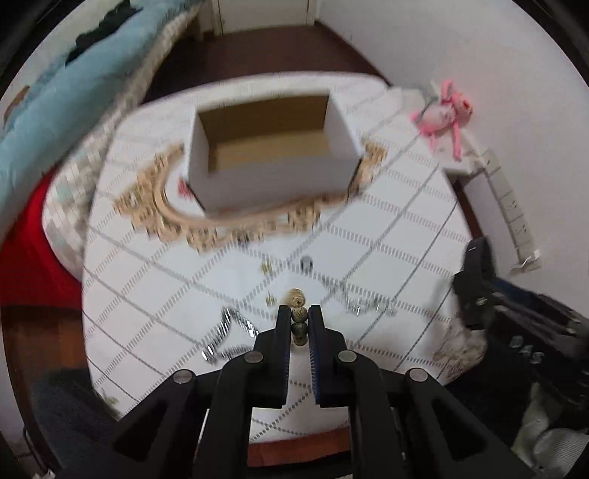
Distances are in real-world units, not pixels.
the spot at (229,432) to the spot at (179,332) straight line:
213 mm
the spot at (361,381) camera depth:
59 mm
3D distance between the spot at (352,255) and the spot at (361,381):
200 mm
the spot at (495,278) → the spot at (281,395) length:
199 mm
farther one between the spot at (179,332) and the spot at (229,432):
The spot at (179,332)
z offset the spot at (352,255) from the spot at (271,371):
182 mm
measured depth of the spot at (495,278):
143 mm
